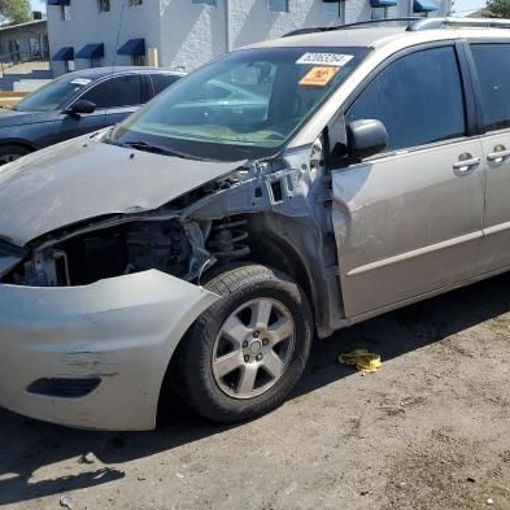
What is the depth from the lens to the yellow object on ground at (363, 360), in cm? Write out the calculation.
Opposite edges: (340, 354), (378, 369)
Physical size parallel to the image plane ≈ 23.9 cm
Size in the image = √((378 − 340)² + (369 − 354)²) = 41 px
Focal length ≈ 690 px
Distance from the camera = focal length × physical size ÷ size in the image = 690 × 23.9 ÷ 41 = 402.2 cm
